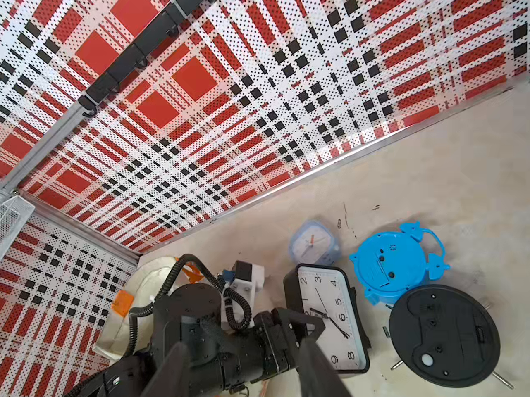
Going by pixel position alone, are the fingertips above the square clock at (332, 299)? No.
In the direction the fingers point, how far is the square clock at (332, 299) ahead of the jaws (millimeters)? About 302 millimeters.
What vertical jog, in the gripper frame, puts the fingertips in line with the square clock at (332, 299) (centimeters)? 26.6 centimeters down.
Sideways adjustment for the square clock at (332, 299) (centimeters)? 16.3 centimeters right.
